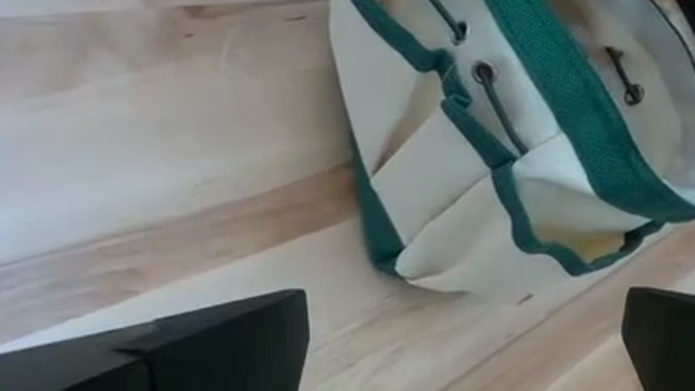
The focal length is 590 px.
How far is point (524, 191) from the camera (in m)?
0.224
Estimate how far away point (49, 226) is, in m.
0.228
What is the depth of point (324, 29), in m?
0.339
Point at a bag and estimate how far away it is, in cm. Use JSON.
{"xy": [521, 85], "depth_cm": 21.6}
